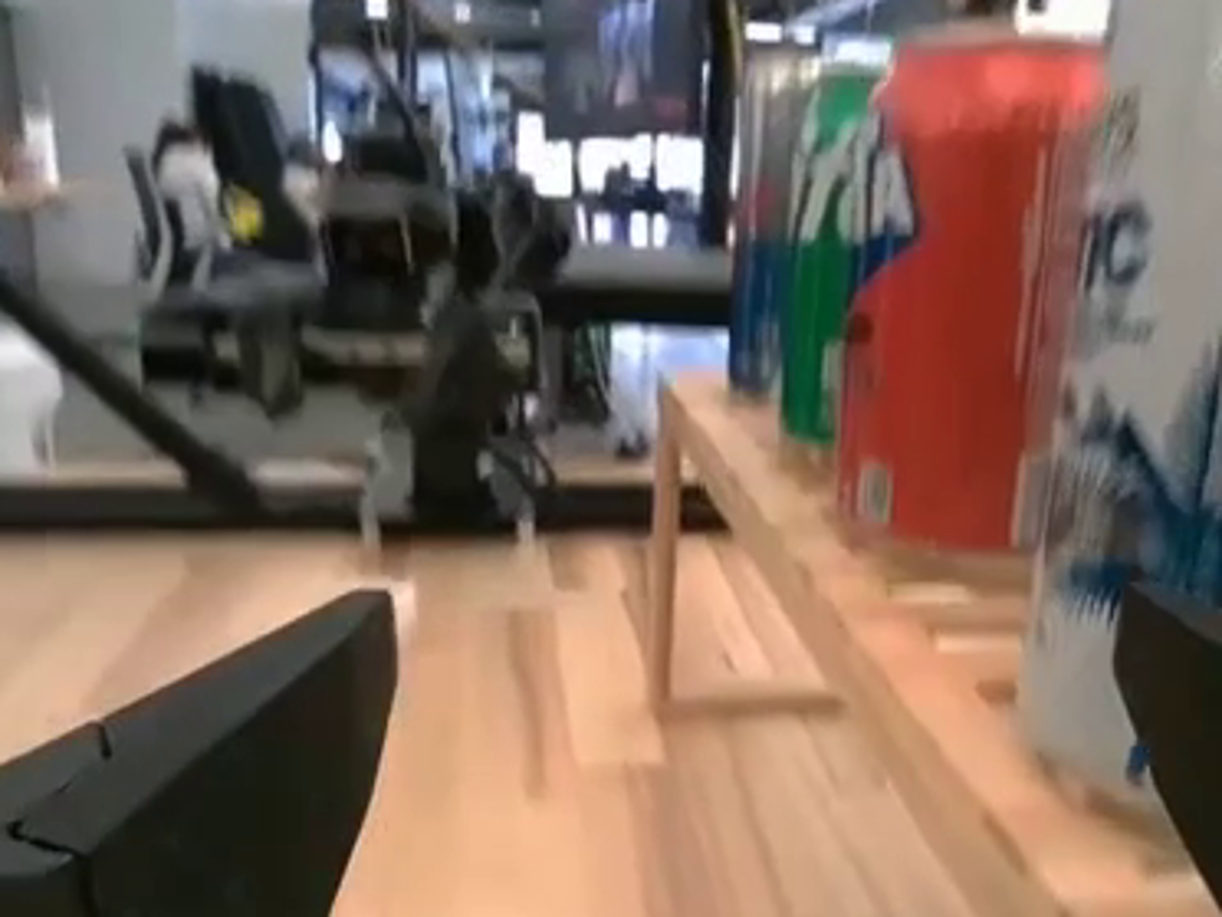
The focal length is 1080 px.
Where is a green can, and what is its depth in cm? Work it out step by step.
Pixel: (832, 123)
Endpoints: (795, 438), (845, 63)
Size in pixels = sqrt((845 - 795)^2 + (438 - 63)^2) = 378 px
Actual size ≈ 11.6 cm
Depth = focal length * actual size / size in pixels = 1080 * 11.6 / 378 = 33.1 cm
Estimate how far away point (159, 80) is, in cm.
450.9
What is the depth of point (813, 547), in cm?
27.9
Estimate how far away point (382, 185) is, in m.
0.58
